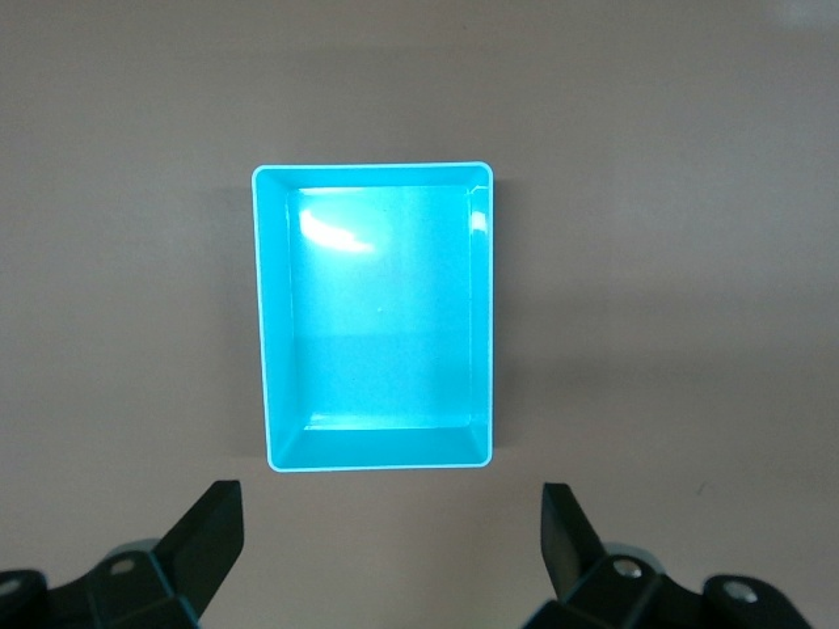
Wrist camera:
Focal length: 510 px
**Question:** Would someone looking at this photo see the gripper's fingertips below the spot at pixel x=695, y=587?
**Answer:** No.

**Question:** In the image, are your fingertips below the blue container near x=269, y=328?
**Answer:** Yes.

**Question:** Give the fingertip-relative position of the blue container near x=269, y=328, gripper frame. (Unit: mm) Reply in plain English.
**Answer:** Relative to the jaws and in their own frame, the blue container near x=269, y=328 is 154 millimeters left, 20 millimeters up and 378 millimeters forward.

